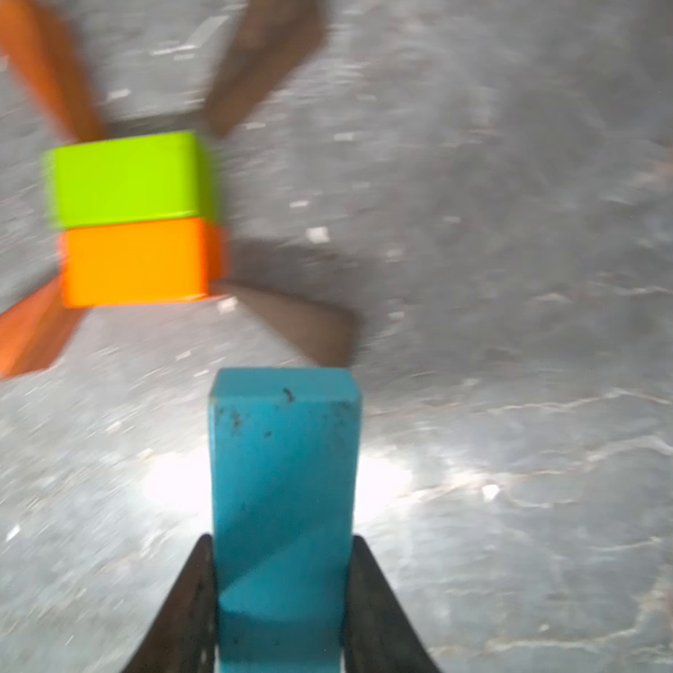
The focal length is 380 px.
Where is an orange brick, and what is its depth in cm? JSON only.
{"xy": [141, 262], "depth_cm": 15.3}
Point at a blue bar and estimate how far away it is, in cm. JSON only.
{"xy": [282, 414], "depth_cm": 7.2}
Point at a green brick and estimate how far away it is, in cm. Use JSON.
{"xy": [144, 178], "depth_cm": 14.9}
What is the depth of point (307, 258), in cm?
16.9
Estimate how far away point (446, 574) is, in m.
0.171
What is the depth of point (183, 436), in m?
0.192
